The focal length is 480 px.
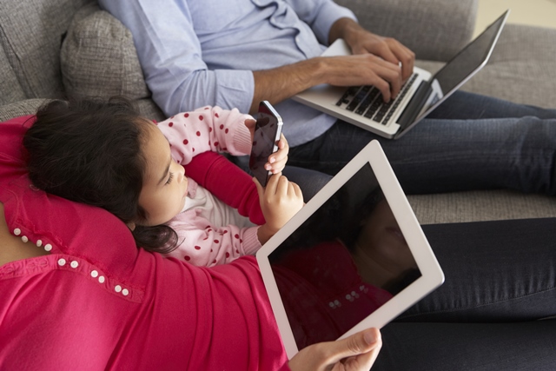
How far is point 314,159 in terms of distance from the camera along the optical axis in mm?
1354

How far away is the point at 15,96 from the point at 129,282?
0.62m

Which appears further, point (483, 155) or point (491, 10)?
point (491, 10)

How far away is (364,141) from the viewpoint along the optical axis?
51.1 inches

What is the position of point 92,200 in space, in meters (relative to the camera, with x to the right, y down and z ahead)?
(-0.32, 0.03, 0.82)

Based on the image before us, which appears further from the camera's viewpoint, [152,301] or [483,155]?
[483,155]

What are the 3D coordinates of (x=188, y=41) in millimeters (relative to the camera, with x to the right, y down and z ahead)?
(-225, -361, 1201)

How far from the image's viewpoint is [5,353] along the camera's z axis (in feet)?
2.07

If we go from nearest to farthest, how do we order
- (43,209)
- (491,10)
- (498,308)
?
(43,209) < (498,308) < (491,10)

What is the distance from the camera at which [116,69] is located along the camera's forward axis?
113cm

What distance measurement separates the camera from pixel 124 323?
0.74m

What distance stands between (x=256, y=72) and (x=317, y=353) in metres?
0.82

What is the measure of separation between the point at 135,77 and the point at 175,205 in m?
0.42

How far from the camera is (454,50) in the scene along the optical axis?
5.57 ft

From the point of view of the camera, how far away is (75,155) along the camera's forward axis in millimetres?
789

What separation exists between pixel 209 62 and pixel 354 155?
0.49m

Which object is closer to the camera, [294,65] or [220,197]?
[220,197]

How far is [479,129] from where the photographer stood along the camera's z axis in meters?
1.29

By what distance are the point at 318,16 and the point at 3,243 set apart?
1271 mm

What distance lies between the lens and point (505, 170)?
126cm

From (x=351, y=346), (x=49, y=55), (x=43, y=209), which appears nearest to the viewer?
(x=351, y=346)

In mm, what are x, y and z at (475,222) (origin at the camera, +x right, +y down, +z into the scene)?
(428, 81, 1039)

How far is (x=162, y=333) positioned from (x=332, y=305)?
0.27 m
